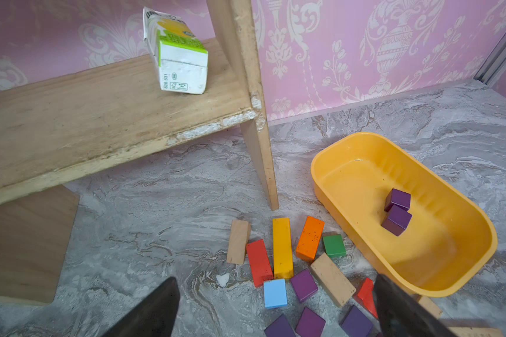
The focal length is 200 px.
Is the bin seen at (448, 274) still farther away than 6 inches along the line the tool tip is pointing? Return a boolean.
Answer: False
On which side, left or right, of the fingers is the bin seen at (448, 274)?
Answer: Right
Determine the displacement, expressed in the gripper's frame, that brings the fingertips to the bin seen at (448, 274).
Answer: Right 8.9 inches / down 5.5 inches / forward 4.4 inches
